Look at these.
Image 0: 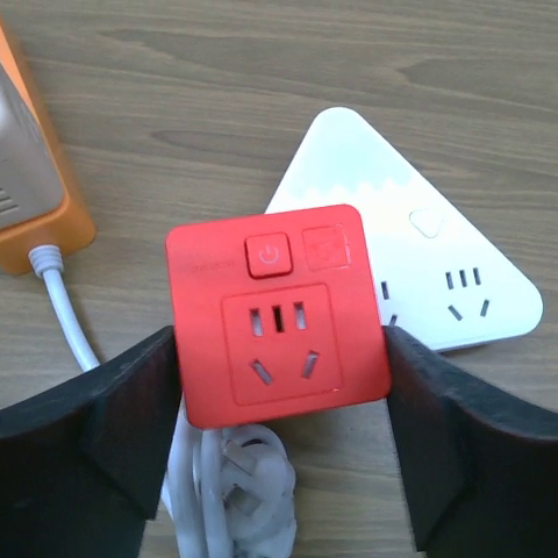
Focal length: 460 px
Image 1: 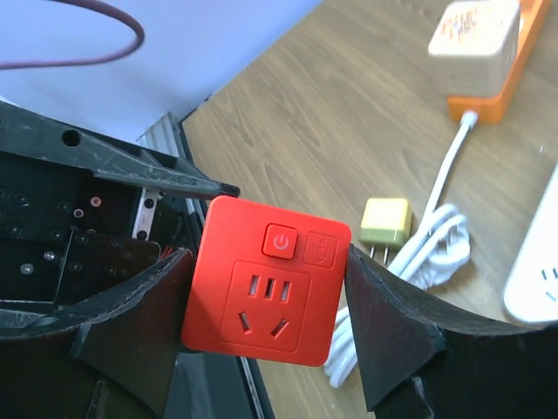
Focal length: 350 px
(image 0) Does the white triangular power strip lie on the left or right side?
Right.
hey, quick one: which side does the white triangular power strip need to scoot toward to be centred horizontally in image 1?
Left.
